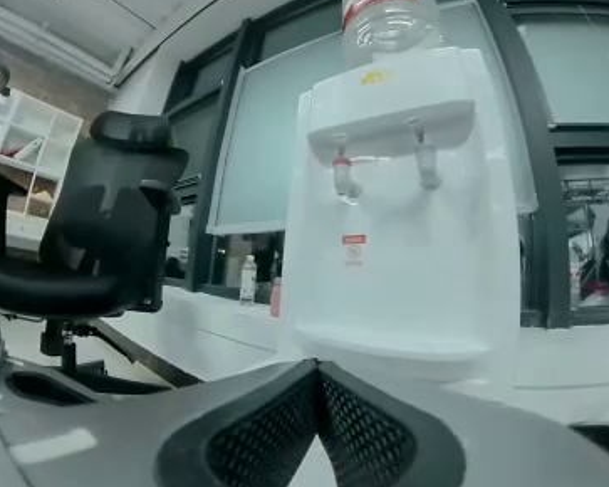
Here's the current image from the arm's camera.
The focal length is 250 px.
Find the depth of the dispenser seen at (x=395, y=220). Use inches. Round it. The depth is 12 inches.
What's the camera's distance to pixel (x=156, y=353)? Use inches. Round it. 42 inches, roughly.
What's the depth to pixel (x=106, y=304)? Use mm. Roughly 447 millimeters from the viewpoint.
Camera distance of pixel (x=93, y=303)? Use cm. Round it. It's about 43 centimeters away.
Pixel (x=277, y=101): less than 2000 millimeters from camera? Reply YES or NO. YES.
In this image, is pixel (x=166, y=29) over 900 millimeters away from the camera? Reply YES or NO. YES.
